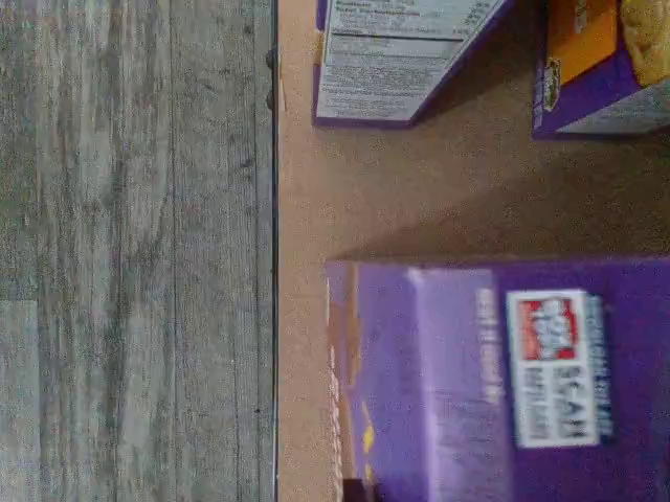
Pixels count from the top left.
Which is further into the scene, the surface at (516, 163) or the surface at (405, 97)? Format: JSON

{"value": "surface at (516, 163)"}

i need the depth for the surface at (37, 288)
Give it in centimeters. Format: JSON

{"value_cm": 35.9}

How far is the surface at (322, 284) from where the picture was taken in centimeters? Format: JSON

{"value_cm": 30.1}

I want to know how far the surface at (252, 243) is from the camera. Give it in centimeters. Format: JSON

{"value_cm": 36.8}

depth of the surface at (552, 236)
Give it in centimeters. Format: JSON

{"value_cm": 30.8}

